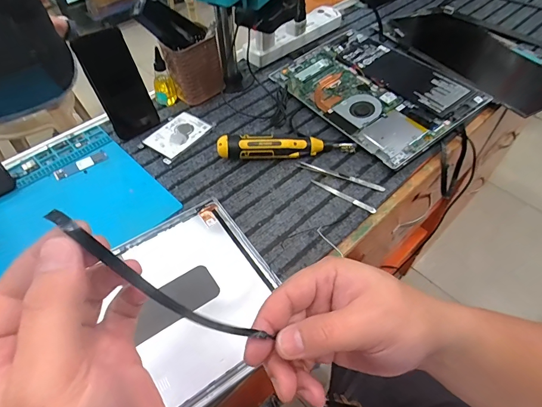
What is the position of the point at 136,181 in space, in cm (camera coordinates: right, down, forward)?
(-20.0, -3.3, 53.1)

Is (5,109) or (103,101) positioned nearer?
(103,101)

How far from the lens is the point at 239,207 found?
503mm

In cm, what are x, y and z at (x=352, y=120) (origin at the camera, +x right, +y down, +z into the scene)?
(13.4, -13.5, 58.3)

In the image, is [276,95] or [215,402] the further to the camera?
[276,95]

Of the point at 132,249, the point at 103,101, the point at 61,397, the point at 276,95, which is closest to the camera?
the point at 61,397

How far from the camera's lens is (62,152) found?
1.852 feet

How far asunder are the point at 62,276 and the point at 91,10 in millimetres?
2606

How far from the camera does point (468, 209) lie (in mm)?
1415

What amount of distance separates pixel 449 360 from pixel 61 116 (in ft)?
4.55

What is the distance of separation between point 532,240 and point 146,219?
1.59 meters

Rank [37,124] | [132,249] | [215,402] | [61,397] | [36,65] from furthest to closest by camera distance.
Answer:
[37,124], [36,65], [132,249], [215,402], [61,397]

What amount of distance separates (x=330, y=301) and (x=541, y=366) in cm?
18.3

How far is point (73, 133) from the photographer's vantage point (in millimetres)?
594

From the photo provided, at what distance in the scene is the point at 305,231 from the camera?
0.48 metres

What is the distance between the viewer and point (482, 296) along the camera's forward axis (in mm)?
1195

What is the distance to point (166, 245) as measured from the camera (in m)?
0.47

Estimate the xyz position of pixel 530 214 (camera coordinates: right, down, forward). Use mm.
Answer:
(1054, 45, 1443)

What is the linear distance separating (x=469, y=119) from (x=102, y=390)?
668mm

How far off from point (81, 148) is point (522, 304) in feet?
4.33

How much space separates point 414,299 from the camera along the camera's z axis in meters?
0.25

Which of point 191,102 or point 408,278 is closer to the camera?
point 191,102

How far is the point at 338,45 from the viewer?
2.339 feet
